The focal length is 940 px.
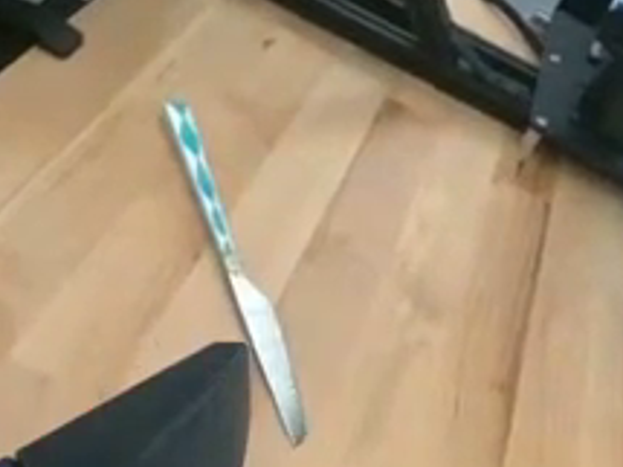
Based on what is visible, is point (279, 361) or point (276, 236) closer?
point (279, 361)

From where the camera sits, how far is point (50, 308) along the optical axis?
448 millimetres

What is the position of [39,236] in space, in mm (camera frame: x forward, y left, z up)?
(476, 130, -1)

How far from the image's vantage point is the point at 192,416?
88 millimetres

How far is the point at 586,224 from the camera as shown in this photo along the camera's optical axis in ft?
2.138

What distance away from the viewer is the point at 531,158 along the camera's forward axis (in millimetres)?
686

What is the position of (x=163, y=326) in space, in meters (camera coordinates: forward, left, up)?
(0.462, 0.069, -0.044)

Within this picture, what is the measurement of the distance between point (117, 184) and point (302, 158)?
0.400ft

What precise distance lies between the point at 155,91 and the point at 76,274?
16.0 cm

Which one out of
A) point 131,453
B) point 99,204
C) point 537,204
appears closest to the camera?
point 131,453

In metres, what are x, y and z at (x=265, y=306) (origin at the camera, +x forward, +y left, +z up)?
(0.490, 0.022, -0.037)

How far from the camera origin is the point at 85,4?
626 mm

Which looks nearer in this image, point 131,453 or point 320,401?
point 131,453

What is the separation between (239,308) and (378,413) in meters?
0.088

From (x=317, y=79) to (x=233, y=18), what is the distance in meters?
0.075

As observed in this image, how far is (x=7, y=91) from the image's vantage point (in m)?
0.542

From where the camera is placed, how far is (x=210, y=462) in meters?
0.093

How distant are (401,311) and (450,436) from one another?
0.082 metres

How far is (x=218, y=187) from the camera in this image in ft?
1.790

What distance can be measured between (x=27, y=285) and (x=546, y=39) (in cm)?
50.7

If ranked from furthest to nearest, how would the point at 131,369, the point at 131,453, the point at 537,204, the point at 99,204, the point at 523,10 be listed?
the point at 523,10 → the point at 537,204 → the point at 99,204 → the point at 131,369 → the point at 131,453

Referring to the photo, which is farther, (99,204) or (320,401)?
(99,204)

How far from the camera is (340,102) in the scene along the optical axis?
0.649 metres
